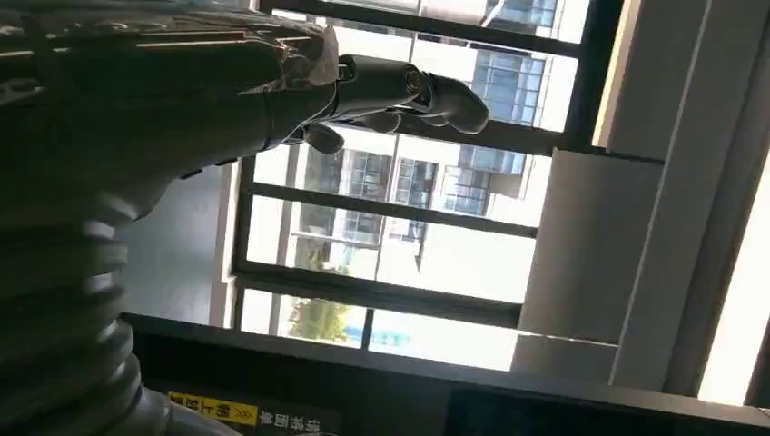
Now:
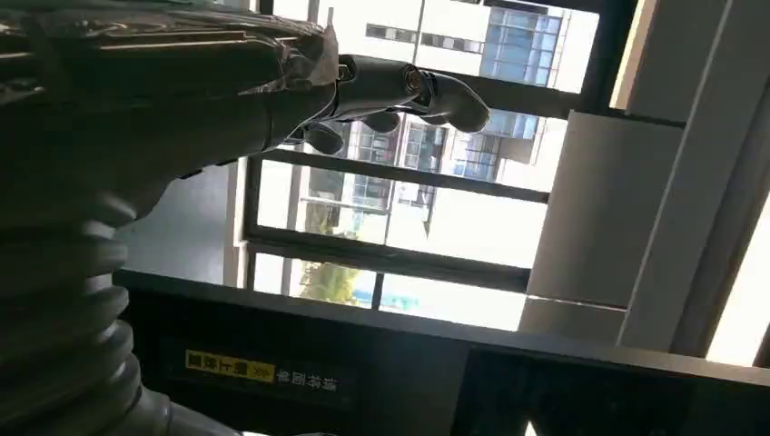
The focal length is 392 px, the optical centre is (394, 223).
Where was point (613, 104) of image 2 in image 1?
[595, 143]
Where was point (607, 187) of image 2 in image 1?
[594, 222]
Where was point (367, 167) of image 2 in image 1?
[358, 202]
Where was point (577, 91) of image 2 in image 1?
[561, 130]
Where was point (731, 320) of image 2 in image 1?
[720, 354]
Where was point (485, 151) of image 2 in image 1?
[475, 186]
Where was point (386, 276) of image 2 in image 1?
[376, 312]
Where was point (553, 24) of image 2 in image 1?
[537, 65]
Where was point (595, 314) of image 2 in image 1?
[587, 350]
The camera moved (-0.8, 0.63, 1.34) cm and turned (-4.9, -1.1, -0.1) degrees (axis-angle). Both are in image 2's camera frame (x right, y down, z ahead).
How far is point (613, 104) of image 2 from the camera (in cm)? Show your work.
Same point in image 1: (595, 143)
Lens distortion: small
Corrected for the turn = (595, 143) rotated by (4.9, 1.1, 0.1) degrees = (609, 107)
Disparity in x = 609 − 613 = -4 px, too small to triangulate
Estimated depth ≈ 183.8 cm
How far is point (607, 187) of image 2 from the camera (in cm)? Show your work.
Same point in image 1: (594, 222)
Lens distortion: small
Corrected for the turn = (594, 222) rotated by (4.9, 1.1, 0.1) degrees = (604, 189)
Disparity in x = 604 − 607 = -3 px, too small to triangulate
Estimated depth ≈ 178.1 cm
